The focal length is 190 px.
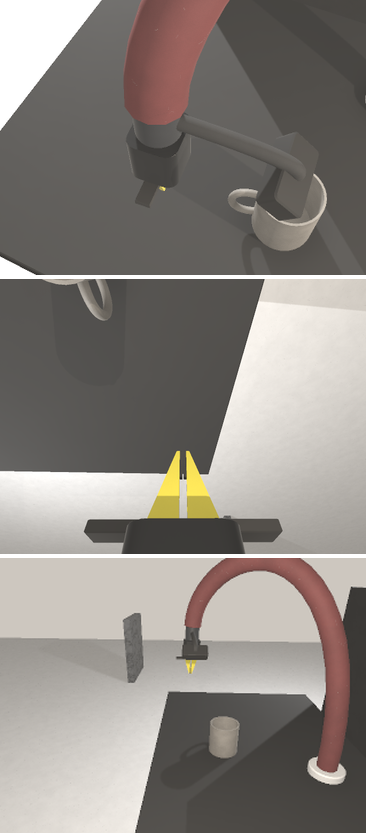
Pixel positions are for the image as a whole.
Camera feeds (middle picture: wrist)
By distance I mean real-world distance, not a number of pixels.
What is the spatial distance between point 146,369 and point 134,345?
0.137ft

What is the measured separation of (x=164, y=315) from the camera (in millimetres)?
257

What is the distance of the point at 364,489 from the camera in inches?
73.60

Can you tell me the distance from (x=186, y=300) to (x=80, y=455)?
1.263ft

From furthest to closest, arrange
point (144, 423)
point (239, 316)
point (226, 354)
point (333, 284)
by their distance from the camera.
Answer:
point (333, 284) → point (144, 423) → point (226, 354) → point (239, 316)

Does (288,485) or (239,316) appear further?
(288,485)

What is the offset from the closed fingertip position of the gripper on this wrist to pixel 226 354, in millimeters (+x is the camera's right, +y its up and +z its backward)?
(68, 121, -162)

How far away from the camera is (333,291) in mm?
791

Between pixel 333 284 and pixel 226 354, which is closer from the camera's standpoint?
pixel 226 354

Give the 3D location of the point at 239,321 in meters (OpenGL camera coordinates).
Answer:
(0.080, 0.132, -0.266)

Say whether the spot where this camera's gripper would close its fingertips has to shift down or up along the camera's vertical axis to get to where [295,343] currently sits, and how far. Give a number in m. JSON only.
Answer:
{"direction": "up", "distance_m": 0.382}

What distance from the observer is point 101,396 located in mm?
334

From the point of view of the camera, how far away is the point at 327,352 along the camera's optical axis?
3.144 ft

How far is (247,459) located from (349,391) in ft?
2.54

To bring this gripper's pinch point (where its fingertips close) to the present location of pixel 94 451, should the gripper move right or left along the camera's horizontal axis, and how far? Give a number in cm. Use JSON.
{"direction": "left", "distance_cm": 19.8}

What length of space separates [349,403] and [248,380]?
27.37 inches

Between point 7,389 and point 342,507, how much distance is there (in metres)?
2.91

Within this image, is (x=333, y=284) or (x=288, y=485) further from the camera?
(x=288, y=485)

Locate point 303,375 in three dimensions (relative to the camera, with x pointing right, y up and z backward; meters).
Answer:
(0.657, 0.223, -1.036)

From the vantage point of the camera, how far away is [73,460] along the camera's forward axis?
443 millimetres

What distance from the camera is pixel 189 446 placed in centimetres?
42.6

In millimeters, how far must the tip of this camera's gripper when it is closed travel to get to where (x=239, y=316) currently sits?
222

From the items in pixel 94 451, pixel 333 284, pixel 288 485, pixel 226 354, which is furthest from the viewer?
pixel 288 485

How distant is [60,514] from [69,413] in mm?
2157

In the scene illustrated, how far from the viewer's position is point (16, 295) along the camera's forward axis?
0.24 meters

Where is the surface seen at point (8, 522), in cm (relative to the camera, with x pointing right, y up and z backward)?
(-185.3, -112.3, -202.1)

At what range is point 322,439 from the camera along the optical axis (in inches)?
53.96
